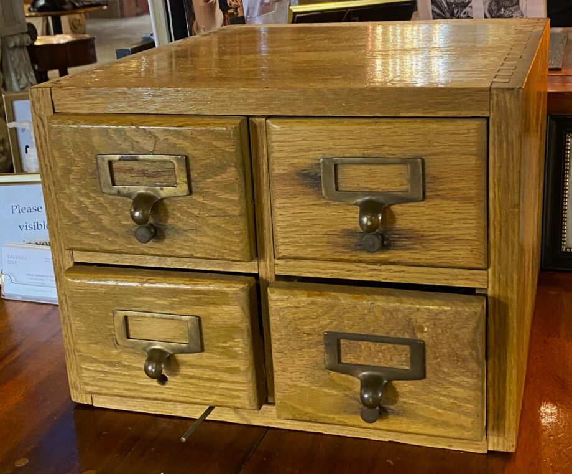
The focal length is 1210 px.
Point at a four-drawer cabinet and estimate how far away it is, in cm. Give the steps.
Pixel: (303, 225)
Endpoints: (50, 228), (538, 225)
Size in the image = sqrt((538 - 50)**2 + (228 - 225)**2) = 488 px
Actual size ~ 34.1 cm
Distance = focal length * actual size / size in the image = 1210 * 34.1 / 488 = 84.6 cm
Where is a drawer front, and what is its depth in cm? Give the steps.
Pixel: (375, 353)
Endpoints: (272, 338), (485, 377)
Size in the image = sqrt((485 - 272)**2 + (377 - 338)**2) = 217 px
Actual size ~ 15.0 cm
Distance = focal length * actual size / size in the image = 1210 * 15.0 / 217 = 83.6 cm
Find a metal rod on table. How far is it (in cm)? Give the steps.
Pixel: (196, 424)
Endpoints: (181, 440), (212, 407)
Size in the image = sqrt((212 - 181)**2 + (440 - 407)**2) = 45 px
Actual size ~ 3.3 cm
Distance = focal length * actual size / size in the image = 1210 * 3.3 / 45 = 88.7 cm
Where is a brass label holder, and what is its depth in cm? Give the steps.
Pixel: (373, 197)
Endpoints: (322, 191), (424, 197)
Size in the image = sqrt((424 - 322)**2 + (197 - 191)**2) = 102 px
Actual size ~ 6.8 cm
Distance = focal length * actual size / size in the image = 1210 * 6.8 / 102 = 80.7 cm
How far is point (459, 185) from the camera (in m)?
0.793
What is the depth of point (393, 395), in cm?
84.5
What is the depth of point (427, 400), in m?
0.838
